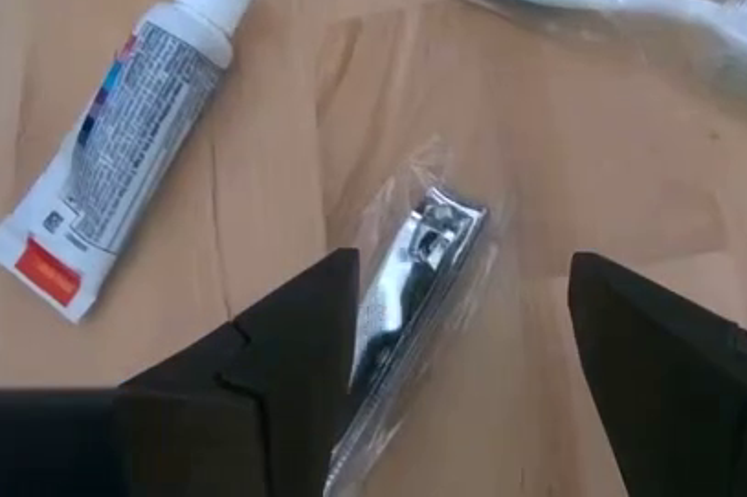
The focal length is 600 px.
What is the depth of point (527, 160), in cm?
14.6
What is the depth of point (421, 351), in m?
0.14
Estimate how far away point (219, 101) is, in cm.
16.7
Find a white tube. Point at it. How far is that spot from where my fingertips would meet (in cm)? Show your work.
Where the fingertips would meet: at (479, 273), depth ≈ 10.9 cm
White tube: at (55, 241), depth ≈ 15.2 cm
Ahead = object depth − fingertip depth = 15.2 − 10.9 = 4.3 cm
Right of the fingertips ≈ -10.4 cm
Down from the fingertips ≈ -0.1 cm
Total distance = √(ahead² + right² + down²) = √(4.3² + (-10.4)² + (-0.1)²) = 11.3 cm
